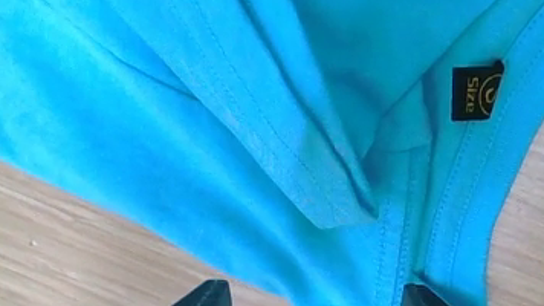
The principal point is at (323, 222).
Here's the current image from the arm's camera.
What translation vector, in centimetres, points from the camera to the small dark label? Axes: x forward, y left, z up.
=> (18.5, -4.7, 4.3)
